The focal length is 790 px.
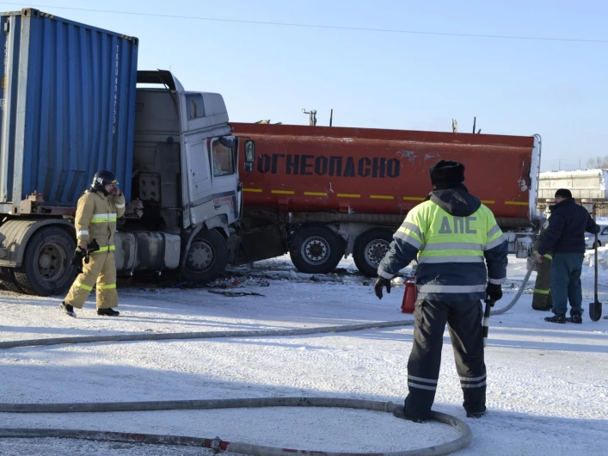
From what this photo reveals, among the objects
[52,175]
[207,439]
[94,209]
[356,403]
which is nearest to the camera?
[207,439]

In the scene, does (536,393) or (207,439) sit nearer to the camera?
(207,439)

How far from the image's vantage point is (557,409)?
18.4ft

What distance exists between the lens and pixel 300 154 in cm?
1564

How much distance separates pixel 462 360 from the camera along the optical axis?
525cm

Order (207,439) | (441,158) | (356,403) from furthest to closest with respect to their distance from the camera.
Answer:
(441,158) > (356,403) > (207,439)

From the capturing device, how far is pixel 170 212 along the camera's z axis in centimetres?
1229

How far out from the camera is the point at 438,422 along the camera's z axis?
5.05 meters

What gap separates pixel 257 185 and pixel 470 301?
35.5ft

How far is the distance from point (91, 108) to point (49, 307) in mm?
3060

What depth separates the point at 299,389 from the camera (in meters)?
5.82

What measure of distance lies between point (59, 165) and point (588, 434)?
7.81 meters

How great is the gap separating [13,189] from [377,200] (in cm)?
761

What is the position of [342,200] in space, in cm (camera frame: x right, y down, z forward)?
(76, -54, 1561)

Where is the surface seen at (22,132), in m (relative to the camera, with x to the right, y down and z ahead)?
(-3.58, -1.21, 9.96)

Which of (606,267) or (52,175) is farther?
(606,267)

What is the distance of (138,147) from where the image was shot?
12.2 metres

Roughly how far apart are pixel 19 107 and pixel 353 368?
5.91 metres

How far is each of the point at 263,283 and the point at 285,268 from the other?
3868mm

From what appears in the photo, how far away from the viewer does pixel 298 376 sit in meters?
6.27

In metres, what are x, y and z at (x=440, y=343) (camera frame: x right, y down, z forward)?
(0.87, 0.74, 5.05)

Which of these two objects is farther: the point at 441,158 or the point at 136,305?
the point at 441,158

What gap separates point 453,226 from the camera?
201 inches
